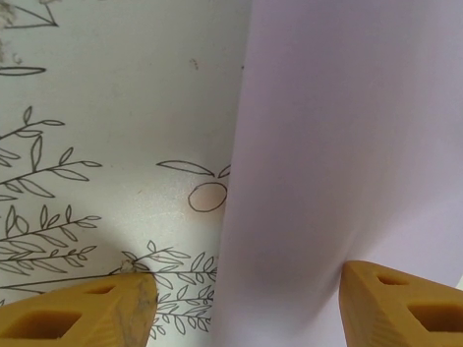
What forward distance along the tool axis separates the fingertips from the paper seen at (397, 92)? 0.8 cm
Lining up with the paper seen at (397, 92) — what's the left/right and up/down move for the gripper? Right by 3.2 cm, up by 4.6 cm
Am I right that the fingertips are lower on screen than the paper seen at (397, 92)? Yes
